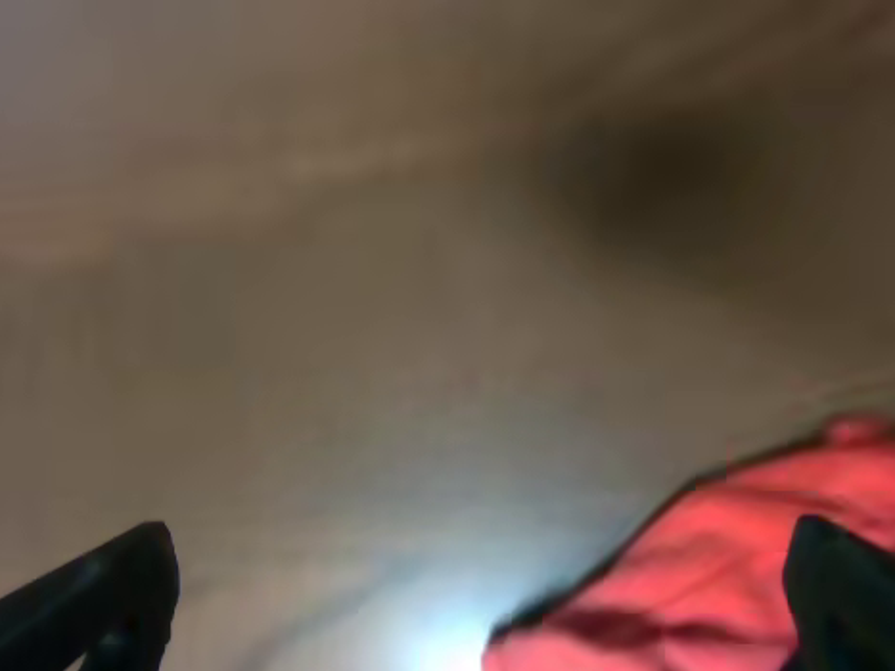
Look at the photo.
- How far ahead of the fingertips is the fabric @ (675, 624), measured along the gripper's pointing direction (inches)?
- About 4.0 in.
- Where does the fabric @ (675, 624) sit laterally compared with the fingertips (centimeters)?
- 7.7 cm to the right.
